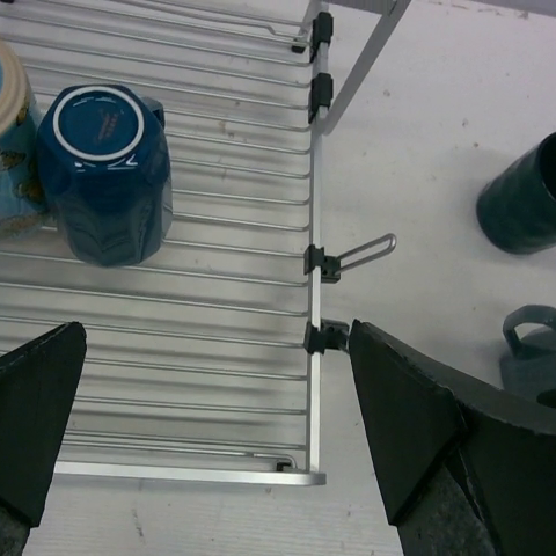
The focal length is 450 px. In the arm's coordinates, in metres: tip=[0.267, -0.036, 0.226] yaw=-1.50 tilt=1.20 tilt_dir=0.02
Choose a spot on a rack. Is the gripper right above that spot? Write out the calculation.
Rack: pixel (200, 387)
Going straight down, the gripper lands at: (183, 410)
Offset right in the picture: about 0.013 m
Offset up in the picture: about 0.018 m
Picture right, in the arm's axes = (cos(yaw), sin(yaw)) = (cos(-1.50), sin(-1.50)) = (0.071, -0.997)
Picture up, in the arm's axes = (-sin(yaw), cos(yaw)) = (0.997, 0.071)
Move = offset right * picture right + offset up * picture up = 0.013 * (0.071, -0.997) + 0.018 * (0.997, 0.071) = (0.019, -0.012) m
Goal = tip + move = (0.267, -0.036) + (0.019, -0.012) = (0.286, -0.048) m
Distance to move = sqrt(0.019^2 + (-0.012)^2) = 0.022 m
Lined up (within 0.02 m)? 0.022 >= 0.02, so no
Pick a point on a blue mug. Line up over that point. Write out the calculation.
Blue mug: pixel (103, 151)
Going straight down, the gripper lands at: (183, 410)
Offset right in the picture: about -0.053 m
Offset up in the picture: about 0.114 m
Picture right, in the arm's axes = (cos(yaw), sin(yaw)) = (cos(-1.50), sin(-1.50)) = (0.071, -0.997)
Picture up, in the arm's axes = (-sin(yaw), cos(yaw)) = (0.997, 0.071)
Move = offset right * picture right + offset up * picture up = -0.053 * (0.071, -0.997) + 0.114 * (0.997, 0.071) = (0.110, 0.061) m
Goal = tip + move = (0.267, -0.036) + (0.110, 0.061) = (0.377, 0.025) m
Distance to move = sqrt(0.110^2 + 0.061^2) = 0.126 m
Lined up before the move (within 0.02 m)? 0.126 >= 0.02, so no
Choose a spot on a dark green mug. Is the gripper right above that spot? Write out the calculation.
Dark green mug: pixel (543, 203)
Going straight down, the gripper lands at: (183, 410)
Offset right in the picture: about 0.282 m
Offset up in the picture: about 0.160 m
Picture right, in the arm's axes = (cos(yaw), sin(yaw)) = (cos(-1.50), sin(-1.50)) = (0.071, -0.997)
Picture up, in the arm's axes = (-sin(yaw), cos(yaw)) = (0.997, 0.071)
Move = offset right * picture right + offset up * picture up = 0.282 * (0.071, -0.997) + 0.160 * (0.997, 0.071) = (0.180, -0.270) m
Goal = tip + move = (0.267, -0.036) + (0.180, -0.270) = (0.447, -0.306) m
Distance to move = sqrt(0.180^2 + (-0.270)^2) = 0.324 m
Lined up (within 0.02 m)? 0.324 >= 0.02, so no
